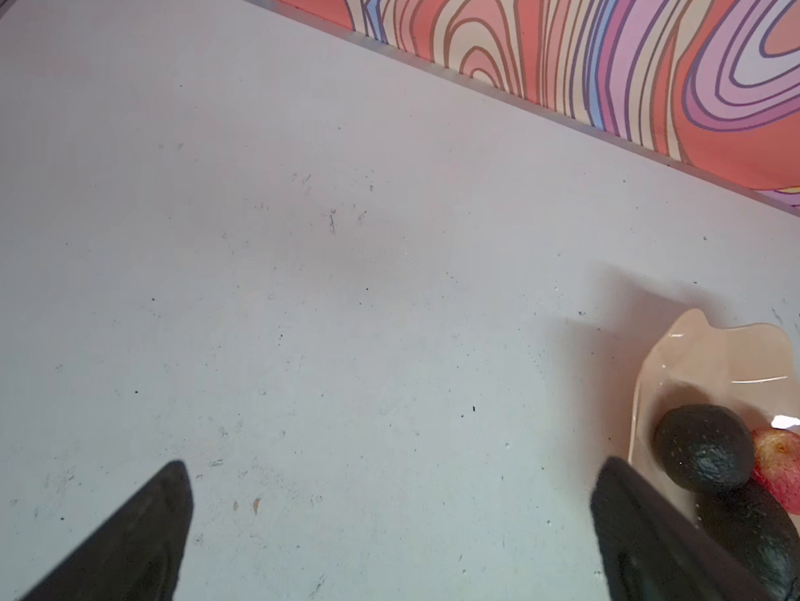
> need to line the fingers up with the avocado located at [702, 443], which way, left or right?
Right.
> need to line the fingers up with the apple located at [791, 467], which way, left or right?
Right.
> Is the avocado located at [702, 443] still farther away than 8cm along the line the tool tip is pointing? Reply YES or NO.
YES.
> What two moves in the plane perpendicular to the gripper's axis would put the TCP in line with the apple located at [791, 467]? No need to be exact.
Right by 31cm and down by 21cm.
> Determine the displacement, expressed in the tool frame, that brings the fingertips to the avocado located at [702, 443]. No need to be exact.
Right by 23cm, down by 18cm and forward by 16cm.
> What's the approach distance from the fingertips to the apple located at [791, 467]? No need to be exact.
16cm.
